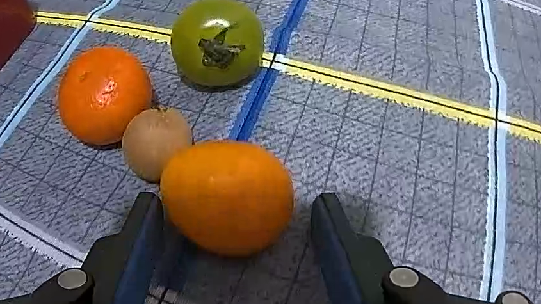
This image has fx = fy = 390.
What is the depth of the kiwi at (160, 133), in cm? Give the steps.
Real size: about 2.5 cm
Endpoints: (129, 168), (179, 112)
Size in pixels = sqrt((179 - 129)^2 + (168 - 112)^2) = 75 px
Distance from the camera = focal length * real size / size in pixels = 390 * 2.5 / 75 = 13.0 cm
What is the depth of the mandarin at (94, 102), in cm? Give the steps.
Real size: about 3.7 cm
Endpoints: (69, 132), (134, 56)
Size in pixels = sqrt((134 - 69)^2 + (132 - 56)^2) = 100 px
Distance from the camera = focal length * real size / size in pixels = 390 * 3.7 / 100 = 14.4 cm
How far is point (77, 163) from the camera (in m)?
0.146
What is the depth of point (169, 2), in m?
0.208
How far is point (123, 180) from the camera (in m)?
0.139
